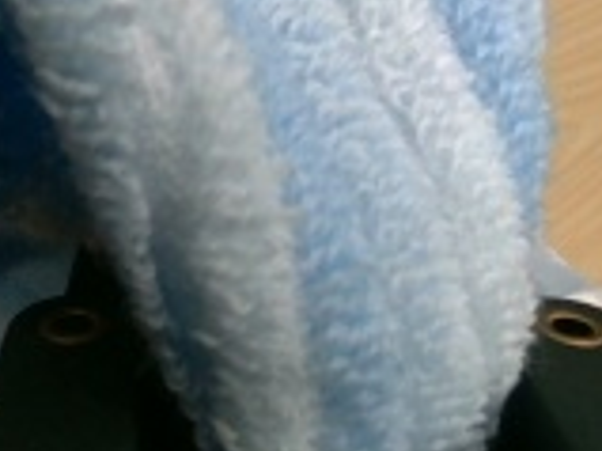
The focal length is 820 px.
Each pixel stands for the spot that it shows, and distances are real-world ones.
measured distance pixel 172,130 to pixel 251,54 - 0.8 cm
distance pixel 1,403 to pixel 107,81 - 2.8 cm
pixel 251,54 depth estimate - 6.1 cm
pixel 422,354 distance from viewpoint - 6.8 cm
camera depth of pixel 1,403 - 6.6 cm
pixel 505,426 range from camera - 7.4 cm
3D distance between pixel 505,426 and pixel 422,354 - 1.2 cm
